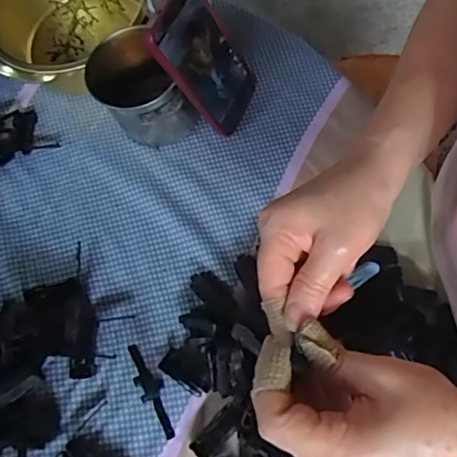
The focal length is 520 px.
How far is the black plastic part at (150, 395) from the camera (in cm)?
45.4
